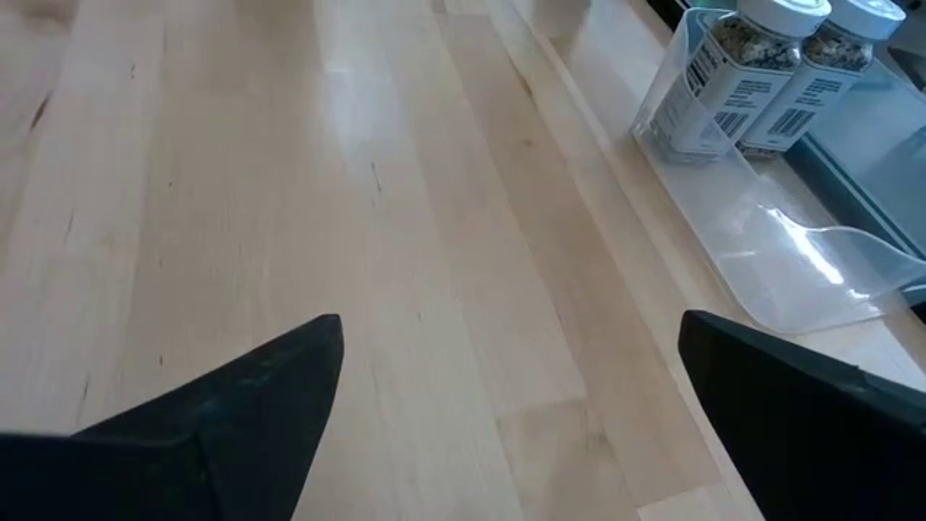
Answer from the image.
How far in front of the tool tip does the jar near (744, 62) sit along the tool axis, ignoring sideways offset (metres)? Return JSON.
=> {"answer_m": 0.189}
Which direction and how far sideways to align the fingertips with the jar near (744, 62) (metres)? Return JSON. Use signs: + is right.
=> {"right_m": 0.147}
